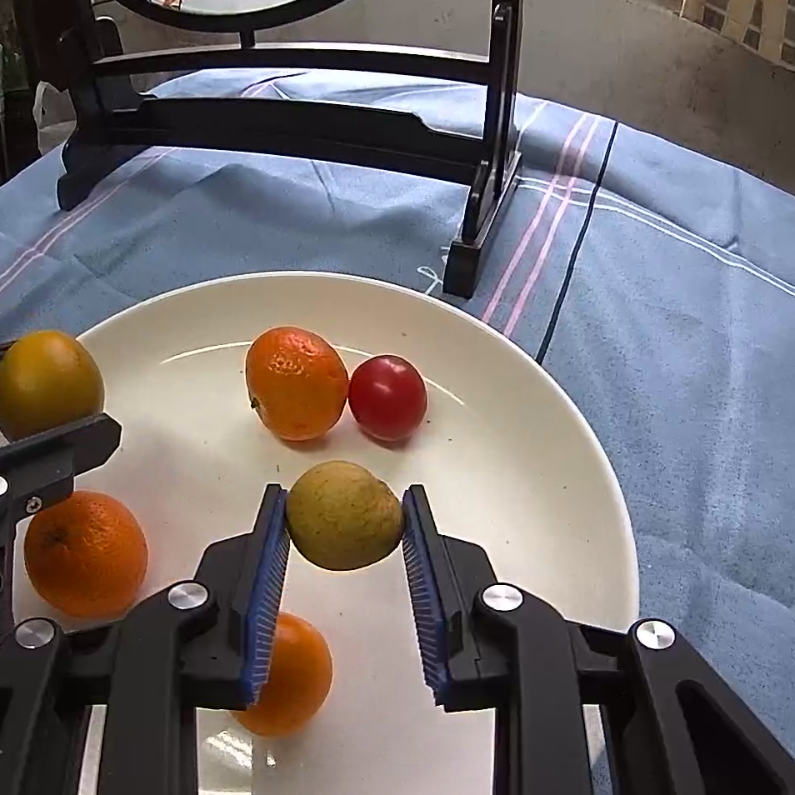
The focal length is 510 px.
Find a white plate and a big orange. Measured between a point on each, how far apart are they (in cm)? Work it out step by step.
White plate: pixel (382, 794), depth ≈ 11.6 cm
Big orange: pixel (294, 369), depth ≈ 18.1 cm
Offset across the image ≈ 13.2 cm
Depth offset = 18.1 - 11.6 = 6.5 cm
Straight-line distance = sqrt(offset across the image^2 + depth offset^2) = sqrt(13.2^2 + 6.5^2) = 14.7 cm
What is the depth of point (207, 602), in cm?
7.5
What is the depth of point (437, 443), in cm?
19.8
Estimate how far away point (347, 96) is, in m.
0.44
